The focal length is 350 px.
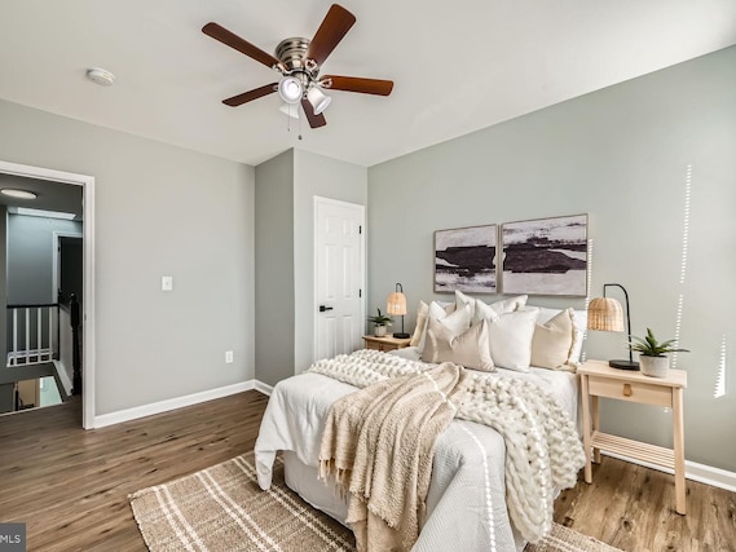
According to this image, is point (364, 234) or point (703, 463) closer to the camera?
point (703, 463)

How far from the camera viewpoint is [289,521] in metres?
1.86

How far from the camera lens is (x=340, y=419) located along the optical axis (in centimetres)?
171

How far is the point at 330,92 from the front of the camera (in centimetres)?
266

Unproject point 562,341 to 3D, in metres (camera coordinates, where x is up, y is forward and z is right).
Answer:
(-0.45, 2.50, 1.32)

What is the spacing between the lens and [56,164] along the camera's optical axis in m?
2.83

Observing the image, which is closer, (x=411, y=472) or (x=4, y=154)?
(x=411, y=472)

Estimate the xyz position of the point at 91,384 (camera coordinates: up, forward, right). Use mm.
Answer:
(-946, 2959, -2414)

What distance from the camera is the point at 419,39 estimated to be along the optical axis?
2.08 m

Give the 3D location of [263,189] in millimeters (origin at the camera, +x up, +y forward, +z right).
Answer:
(1010, 4067, -1230)

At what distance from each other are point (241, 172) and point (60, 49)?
2.07 m

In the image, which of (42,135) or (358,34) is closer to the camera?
(358,34)

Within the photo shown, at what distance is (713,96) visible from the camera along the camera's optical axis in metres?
2.34

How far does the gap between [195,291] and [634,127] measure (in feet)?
13.4

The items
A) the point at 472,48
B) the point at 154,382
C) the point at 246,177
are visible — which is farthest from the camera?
the point at 246,177

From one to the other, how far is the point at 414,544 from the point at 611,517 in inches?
54.8

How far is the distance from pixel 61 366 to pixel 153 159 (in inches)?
166

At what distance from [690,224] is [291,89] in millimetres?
2635

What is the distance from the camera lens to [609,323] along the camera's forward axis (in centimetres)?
230

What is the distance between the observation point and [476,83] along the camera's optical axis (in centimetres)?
258

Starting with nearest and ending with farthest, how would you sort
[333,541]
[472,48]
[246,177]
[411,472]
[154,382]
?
[411,472] < [333,541] < [472,48] < [154,382] < [246,177]

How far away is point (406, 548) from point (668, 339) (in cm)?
223

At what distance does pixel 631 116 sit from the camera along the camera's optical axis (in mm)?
2612
